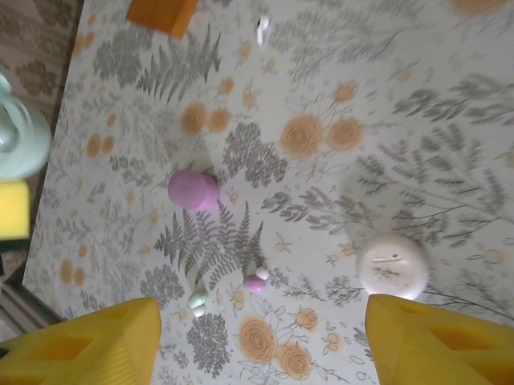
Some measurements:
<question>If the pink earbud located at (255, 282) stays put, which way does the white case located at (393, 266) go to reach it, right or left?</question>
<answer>Left</answer>
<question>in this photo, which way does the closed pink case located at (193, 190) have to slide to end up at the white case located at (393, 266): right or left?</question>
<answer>Right</answer>
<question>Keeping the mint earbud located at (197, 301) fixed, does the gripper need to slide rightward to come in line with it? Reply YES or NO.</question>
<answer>NO</answer>
